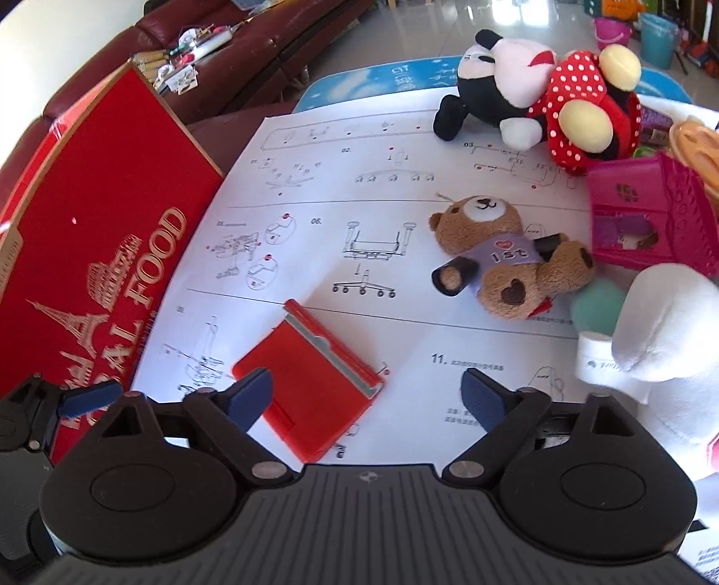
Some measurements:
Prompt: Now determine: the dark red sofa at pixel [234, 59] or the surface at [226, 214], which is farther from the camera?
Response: The dark red sofa at pixel [234, 59]

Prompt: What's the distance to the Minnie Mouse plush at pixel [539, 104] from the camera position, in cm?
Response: 21.7 cm

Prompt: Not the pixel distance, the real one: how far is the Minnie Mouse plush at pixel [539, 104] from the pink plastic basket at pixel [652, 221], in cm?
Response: 12.8 cm

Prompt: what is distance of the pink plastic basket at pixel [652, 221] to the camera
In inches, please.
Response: 6.9 in

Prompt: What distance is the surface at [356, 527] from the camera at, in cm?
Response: 4.3 cm

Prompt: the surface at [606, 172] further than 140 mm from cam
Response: Yes

